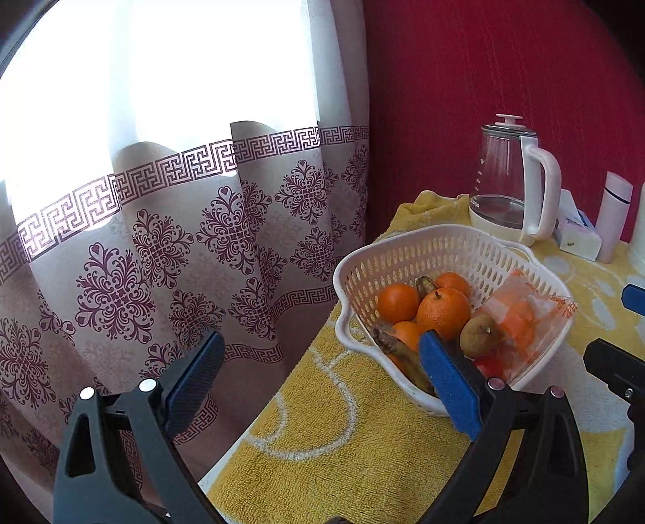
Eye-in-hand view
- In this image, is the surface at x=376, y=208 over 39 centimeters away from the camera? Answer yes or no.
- Yes.
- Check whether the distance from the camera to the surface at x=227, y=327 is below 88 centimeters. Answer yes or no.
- Yes.
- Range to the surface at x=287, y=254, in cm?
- Roughly 61.2 centimeters.
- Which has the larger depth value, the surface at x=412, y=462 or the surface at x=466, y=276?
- The surface at x=466, y=276.
